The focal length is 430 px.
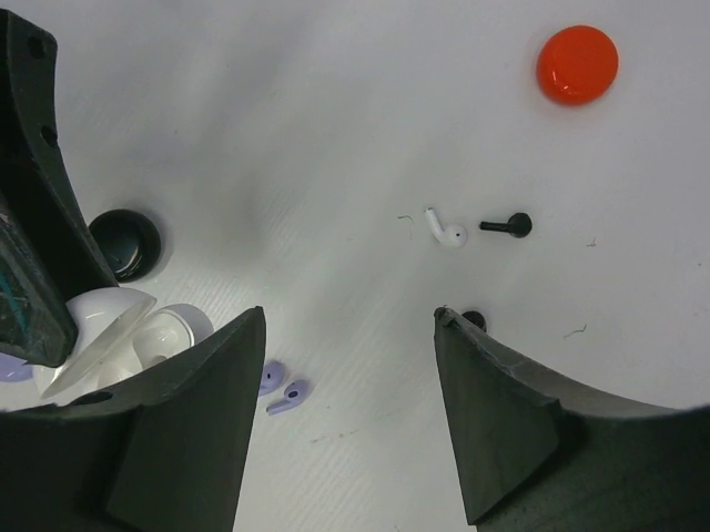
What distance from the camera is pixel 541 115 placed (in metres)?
0.286

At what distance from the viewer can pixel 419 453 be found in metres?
0.287

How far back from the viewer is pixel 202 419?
87mm

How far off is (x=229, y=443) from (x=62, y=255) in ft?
0.290

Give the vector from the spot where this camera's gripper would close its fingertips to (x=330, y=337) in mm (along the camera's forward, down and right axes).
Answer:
(140, 30, -15)

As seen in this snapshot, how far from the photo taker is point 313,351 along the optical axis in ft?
0.951

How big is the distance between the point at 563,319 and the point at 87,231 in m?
0.272

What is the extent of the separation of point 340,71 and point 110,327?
0.756 feet

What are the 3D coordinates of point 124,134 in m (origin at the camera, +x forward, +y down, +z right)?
(0.296, -0.091, -0.158)

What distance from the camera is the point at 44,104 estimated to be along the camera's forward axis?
15.7 centimetres

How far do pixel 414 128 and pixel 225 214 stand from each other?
0.458 ft

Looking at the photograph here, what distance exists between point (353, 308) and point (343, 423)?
0.254ft

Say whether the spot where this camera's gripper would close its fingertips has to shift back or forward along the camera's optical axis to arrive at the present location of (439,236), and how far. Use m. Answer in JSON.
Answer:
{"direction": "forward", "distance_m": 0.133}

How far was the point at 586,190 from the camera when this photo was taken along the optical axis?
285mm

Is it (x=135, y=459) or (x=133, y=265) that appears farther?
(x=133, y=265)

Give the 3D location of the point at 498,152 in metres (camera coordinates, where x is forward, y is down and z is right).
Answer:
(0.287, -0.077, 0.096)

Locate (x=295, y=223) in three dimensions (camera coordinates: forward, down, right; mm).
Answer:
(291, -30, -40)

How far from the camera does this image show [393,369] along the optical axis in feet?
0.945

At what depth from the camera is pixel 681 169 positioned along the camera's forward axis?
0.928ft

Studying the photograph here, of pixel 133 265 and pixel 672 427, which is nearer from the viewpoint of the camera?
pixel 672 427

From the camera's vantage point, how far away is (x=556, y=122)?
0.286 metres

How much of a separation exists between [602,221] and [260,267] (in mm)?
230

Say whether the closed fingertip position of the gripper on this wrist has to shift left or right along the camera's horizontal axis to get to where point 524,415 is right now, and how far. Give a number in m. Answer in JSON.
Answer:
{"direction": "right", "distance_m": 0.030}

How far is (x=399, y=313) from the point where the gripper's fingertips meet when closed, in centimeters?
14.3

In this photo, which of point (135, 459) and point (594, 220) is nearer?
point (135, 459)
